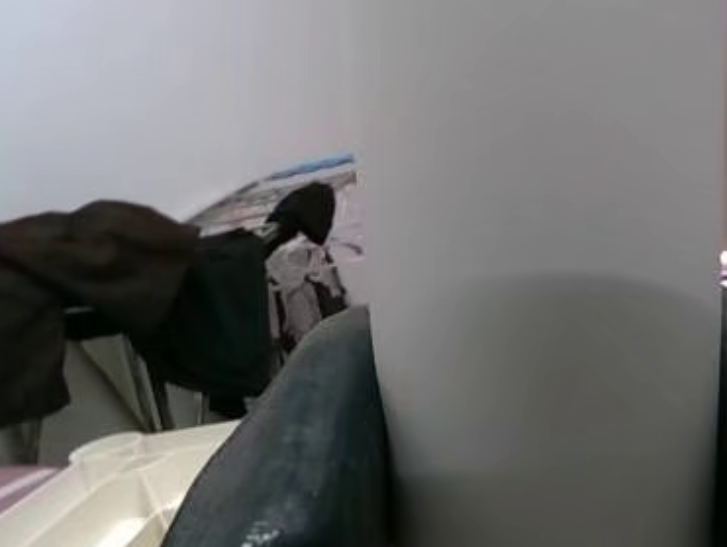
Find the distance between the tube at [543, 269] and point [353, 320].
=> 2.5cm.
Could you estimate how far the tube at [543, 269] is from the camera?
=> 6.3cm.
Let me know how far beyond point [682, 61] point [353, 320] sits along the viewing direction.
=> 2.0cm.
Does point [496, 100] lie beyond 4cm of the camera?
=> Yes.
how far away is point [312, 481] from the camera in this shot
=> 6.1cm.
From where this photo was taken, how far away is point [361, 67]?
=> 7.0cm.
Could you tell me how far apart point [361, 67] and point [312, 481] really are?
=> 3.5cm.
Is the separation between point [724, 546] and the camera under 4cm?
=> No.
